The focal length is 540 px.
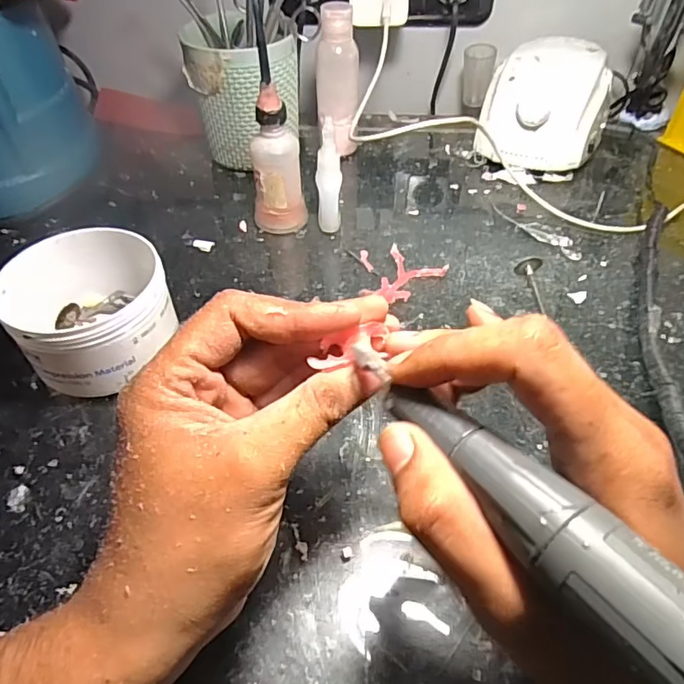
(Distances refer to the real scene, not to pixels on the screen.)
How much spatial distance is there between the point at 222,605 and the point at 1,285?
23.4 cm

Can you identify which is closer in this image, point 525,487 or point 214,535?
point 525,487

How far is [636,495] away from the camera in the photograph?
143mm

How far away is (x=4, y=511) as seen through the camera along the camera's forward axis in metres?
0.28

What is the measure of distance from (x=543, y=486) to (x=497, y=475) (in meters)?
0.01

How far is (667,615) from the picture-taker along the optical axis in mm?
116

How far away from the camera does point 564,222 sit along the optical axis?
1.454 ft

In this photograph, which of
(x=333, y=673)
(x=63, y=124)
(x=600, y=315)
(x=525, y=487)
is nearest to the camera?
(x=525, y=487)

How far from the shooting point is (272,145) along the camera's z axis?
39.1 centimetres

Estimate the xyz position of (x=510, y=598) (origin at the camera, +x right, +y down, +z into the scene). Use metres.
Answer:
(0.046, 0.069, 0.146)

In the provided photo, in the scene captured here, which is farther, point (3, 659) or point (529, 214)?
point (529, 214)

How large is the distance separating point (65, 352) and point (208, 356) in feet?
0.46

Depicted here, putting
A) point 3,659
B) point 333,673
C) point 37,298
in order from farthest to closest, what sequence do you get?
point 37,298 > point 333,673 > point 3,659

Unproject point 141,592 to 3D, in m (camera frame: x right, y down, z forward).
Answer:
(-0.065, 0.081, 0.174)

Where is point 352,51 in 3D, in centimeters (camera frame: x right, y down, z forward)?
(0.9, -24.8, 45.9)

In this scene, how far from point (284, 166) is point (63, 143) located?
203 mm

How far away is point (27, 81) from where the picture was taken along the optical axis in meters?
0.41

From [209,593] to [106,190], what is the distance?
0.40 meters

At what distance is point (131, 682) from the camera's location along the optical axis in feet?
0.56

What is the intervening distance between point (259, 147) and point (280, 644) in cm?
31.8

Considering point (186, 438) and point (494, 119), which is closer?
point (186, 438)

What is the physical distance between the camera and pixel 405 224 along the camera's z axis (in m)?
0.45

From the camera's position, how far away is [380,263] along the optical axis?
0.41 meters
